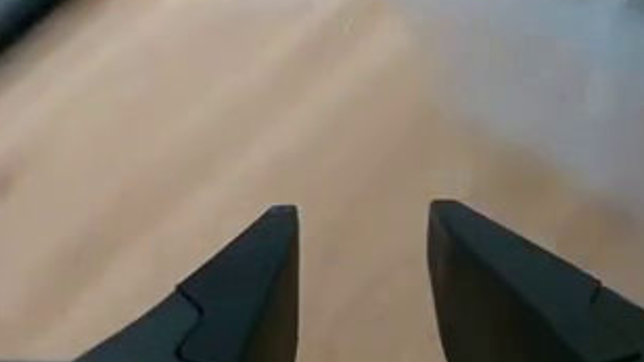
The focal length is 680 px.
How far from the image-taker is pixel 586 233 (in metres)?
0.278

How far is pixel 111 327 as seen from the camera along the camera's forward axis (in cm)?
33.0

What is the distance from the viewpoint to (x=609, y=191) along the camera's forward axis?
0.925 feet

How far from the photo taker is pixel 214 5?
0.401 meters

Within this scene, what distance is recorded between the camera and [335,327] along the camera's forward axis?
0.968ft

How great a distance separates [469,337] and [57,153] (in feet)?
1.146

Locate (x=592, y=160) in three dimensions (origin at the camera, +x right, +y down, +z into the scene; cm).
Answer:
(11.3, -0.9, 28.9)

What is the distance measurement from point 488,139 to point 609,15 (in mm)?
83

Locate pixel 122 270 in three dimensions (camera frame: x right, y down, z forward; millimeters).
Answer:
(-100, 45, 342)

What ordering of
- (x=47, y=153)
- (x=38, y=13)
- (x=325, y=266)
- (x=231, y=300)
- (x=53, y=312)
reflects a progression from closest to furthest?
1. (x=231, y=300)
2. (x=325, y=266)
3. (x=53, y=312)
4. (x=47, y=153)
5. (x=38, y=13)

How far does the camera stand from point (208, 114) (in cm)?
36.7

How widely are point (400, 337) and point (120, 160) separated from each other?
185mm

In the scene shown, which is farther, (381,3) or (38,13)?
(38,13)

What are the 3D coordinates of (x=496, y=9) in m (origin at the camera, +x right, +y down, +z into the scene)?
(0.087, -0.086, 0.336)

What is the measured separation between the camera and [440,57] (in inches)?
13.16

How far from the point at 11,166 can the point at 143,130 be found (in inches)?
3.55

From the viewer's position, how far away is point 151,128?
0.376 meters

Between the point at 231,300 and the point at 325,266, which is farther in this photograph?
the point at 325,266

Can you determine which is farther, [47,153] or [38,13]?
[38,13]

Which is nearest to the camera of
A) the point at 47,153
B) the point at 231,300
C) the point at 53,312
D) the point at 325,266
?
the point at 231,300

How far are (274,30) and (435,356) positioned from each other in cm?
19.7

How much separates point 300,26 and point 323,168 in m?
0.092

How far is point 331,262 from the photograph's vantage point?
0.308 meters
